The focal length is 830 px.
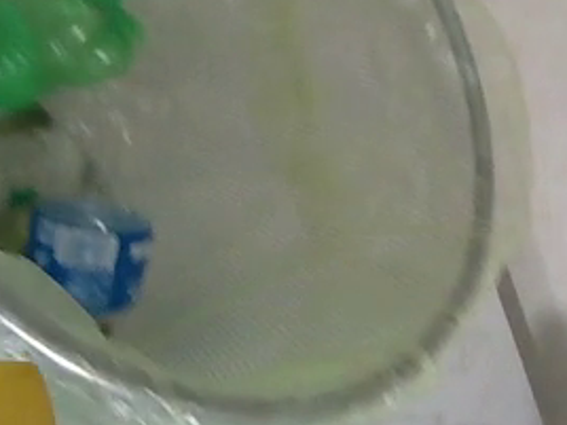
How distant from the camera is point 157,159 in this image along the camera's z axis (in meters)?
0.495

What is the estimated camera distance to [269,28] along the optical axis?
1.373 ft

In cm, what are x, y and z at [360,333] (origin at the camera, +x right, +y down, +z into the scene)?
(2.9, 4.3, 30.4)

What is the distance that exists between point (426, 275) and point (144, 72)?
22.1 cm

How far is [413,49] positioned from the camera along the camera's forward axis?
1.195ft

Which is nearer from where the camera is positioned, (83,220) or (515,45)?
(83,220)

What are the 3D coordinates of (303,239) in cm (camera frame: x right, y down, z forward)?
(1.0, 1.3, 40.4)

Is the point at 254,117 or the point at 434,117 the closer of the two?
the point at 434,117

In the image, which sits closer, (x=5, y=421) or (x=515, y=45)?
(x=5, y=421)

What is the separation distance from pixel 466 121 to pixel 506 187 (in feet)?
0.116

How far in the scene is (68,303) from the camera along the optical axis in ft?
0.668

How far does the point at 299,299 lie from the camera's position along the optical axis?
37.5 centimetres

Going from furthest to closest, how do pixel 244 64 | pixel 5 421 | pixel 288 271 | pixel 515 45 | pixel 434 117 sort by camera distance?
pixel 515 45 → pixel 244 64 → pixel 288 271 → pixel 434 117 → pixel 5 421

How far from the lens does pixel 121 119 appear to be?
1.634ft

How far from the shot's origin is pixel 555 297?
2.724ft

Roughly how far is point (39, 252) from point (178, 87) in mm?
113

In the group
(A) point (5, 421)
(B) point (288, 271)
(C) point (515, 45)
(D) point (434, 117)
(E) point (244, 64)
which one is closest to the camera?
(A) point (5, 421)

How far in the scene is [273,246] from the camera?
1.368 ft

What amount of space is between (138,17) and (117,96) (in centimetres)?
6.4

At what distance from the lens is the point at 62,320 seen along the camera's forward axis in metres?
0.199

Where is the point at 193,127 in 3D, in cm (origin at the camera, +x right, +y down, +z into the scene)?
(-4.9, -4.8, 46.9)

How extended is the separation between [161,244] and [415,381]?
0.252 m

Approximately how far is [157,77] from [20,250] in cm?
11.8
